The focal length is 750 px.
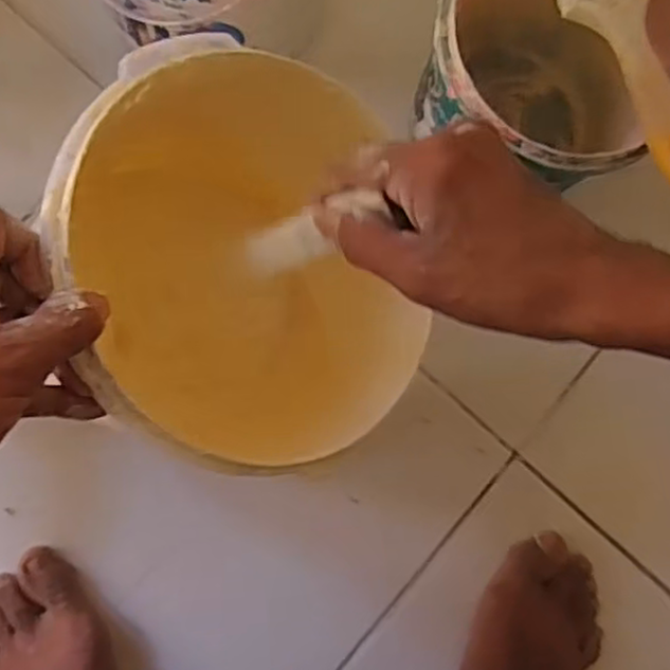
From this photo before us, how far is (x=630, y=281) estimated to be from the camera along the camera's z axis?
0.271m

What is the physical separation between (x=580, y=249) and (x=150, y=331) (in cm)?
31.0

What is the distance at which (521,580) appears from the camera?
0.552m

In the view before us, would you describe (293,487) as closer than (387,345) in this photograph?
No

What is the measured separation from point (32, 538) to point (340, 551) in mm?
229

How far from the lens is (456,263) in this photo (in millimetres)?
283

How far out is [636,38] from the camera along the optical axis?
44.8 cm

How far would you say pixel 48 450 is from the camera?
557 millimetres

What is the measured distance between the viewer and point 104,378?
32.4 centimetres

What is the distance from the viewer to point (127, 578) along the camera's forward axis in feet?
1.821

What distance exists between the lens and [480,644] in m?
0.541

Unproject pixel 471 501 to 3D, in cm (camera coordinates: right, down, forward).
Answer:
(10.7, 13.1, 59.3)

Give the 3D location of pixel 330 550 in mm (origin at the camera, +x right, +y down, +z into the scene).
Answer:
(-3, 166, 578)

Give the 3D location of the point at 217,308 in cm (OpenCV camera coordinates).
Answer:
(-7.8, -1.8, 50.0)

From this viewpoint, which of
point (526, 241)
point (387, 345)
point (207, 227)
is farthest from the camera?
point (207, 227)

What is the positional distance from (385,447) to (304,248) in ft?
0.889

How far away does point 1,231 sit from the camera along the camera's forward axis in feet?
1.003

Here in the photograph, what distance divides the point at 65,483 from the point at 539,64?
0.510 metres

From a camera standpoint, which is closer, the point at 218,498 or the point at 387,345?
the point at 387,345

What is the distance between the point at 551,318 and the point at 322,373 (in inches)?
9.22

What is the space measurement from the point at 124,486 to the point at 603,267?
1.328ft

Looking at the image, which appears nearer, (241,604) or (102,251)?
(102,251)

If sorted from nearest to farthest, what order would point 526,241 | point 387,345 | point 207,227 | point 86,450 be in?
point 526,241
point 387,345
point 207,227
point 86,450
